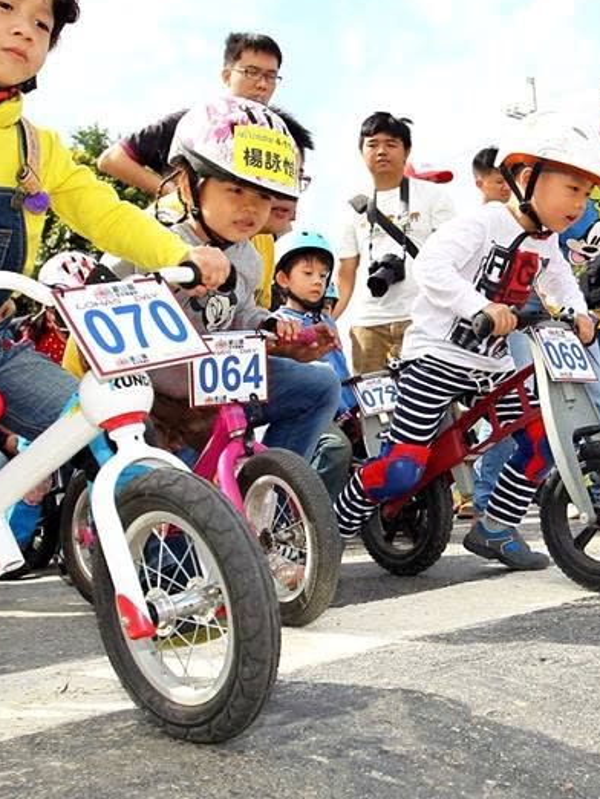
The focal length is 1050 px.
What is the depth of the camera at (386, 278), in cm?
587.9
